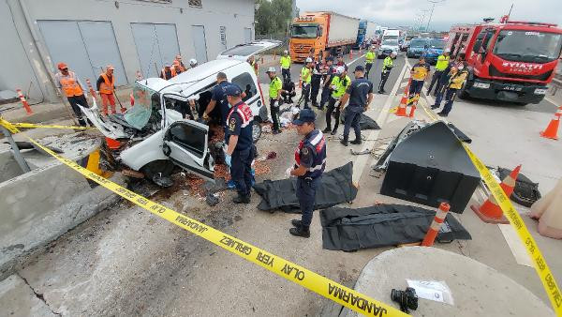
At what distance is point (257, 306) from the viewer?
3.10 metres

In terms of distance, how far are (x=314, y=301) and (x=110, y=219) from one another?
3.57 meters

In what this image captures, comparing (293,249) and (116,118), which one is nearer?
(293,249)

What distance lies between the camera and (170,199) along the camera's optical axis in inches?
195

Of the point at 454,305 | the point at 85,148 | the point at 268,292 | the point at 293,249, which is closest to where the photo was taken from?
the point at 454,305

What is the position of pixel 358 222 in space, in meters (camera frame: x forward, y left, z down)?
(4.21, -1.25, 1.04)

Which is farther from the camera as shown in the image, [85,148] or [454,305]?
[85,148]

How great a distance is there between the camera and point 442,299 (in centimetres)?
245

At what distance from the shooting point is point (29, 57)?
9.59 m

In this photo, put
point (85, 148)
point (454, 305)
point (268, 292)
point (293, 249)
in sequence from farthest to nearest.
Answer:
point (85, 148), point (293, 249), point (268, 292), point (454, 305)

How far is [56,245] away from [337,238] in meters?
4.25

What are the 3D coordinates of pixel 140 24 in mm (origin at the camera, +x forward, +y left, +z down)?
(12711, 6879, -6513)

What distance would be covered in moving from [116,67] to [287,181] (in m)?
11.4

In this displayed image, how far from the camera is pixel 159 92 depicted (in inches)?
190

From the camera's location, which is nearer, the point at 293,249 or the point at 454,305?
the point at 454,305

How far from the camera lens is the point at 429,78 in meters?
17.1

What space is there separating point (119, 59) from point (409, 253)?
14118mm

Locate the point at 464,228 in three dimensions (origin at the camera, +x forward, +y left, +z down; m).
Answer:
(4.20, -2.95, 1.12)

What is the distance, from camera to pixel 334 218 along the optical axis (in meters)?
4.35

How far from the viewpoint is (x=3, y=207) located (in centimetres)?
355

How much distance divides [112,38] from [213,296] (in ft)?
42.5

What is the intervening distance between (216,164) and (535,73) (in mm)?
12274

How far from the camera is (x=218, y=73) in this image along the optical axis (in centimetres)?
550
